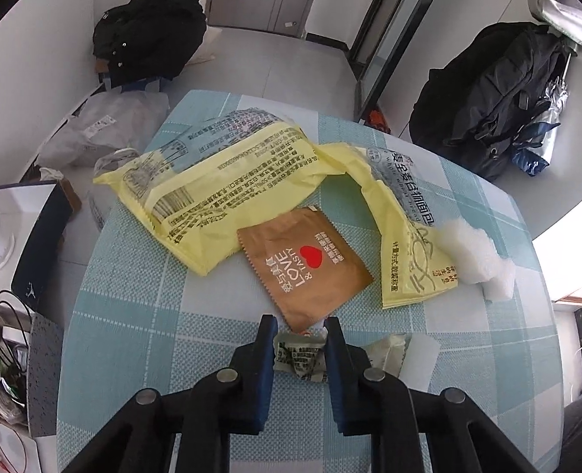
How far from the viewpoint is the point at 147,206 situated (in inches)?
4.66

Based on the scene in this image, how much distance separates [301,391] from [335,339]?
0.04m

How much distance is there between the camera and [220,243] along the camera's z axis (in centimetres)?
13.0

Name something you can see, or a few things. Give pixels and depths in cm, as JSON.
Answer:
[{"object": "brown sachet", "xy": [305, 270], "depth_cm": 14.3}, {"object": "checked tablecloth", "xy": [147, 311], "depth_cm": 11.4}, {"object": "big yellow bag", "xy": [221, 181], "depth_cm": 14.7}, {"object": "small crumpled wrapper", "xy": [301, 354], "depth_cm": 11.4}]

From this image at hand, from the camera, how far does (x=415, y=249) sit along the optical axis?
149 mm

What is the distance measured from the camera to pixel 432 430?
0.05 m

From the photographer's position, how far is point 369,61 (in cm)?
126.5

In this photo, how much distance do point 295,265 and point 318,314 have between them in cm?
2.9

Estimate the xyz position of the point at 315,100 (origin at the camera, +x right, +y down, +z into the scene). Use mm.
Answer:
(110, -647, 1142)

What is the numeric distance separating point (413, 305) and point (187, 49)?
3.391ft

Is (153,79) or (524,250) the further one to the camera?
(153,79)

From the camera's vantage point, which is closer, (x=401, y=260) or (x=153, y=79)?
(x=401, y=260)

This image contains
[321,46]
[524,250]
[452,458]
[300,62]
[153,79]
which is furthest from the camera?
[321,46]

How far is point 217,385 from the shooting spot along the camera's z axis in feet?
0.22

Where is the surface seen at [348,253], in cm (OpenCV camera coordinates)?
(3.5, 1.0, 15.9)

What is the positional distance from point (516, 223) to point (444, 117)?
29.9 centimetres

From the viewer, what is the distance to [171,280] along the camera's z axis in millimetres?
125

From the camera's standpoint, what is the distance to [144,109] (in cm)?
67.4
